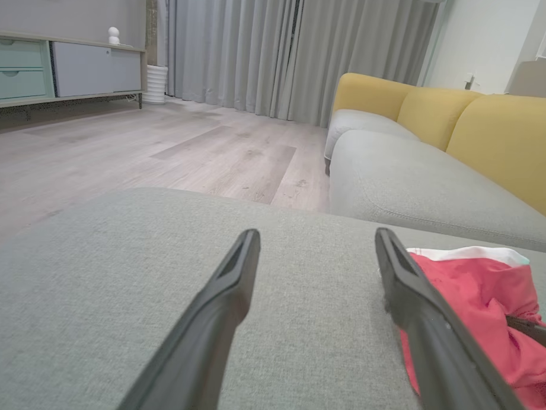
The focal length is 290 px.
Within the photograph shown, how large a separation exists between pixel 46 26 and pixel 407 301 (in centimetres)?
280.7

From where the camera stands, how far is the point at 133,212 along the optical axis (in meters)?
0.39

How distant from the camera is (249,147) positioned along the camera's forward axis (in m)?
2.15

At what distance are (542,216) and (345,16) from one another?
10.589 feet

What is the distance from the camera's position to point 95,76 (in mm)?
2161

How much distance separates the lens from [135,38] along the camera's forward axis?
9.606ft

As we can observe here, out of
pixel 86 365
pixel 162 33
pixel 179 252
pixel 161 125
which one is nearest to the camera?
pixel 86 365

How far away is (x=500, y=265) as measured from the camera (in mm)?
237

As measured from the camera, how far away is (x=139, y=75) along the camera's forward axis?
8.667 ft

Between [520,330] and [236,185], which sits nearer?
[520,330]

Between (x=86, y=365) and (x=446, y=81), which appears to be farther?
(x=446, y=81)

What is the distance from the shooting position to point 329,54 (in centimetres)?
328.5

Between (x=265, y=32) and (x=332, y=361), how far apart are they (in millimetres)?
3720

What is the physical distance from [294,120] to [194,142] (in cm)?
184.7

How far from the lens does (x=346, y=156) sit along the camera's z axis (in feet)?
3.63

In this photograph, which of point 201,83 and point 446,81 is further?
point 201,83

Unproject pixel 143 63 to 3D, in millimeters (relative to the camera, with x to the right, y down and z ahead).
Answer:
(-1098, -1211, 2670)

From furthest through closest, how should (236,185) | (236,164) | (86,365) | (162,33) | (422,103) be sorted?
(162,33)
(422,103)
(236,164)
(236,185)
(86,365)

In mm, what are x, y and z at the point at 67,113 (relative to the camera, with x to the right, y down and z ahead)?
(-1465, -660, 2280)

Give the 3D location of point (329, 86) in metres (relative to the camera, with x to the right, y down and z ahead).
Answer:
(0.668, -1.399, 3.412)

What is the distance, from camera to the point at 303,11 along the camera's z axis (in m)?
3.17

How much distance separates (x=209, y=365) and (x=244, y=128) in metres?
2.80

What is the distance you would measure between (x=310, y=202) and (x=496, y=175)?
2.586ft
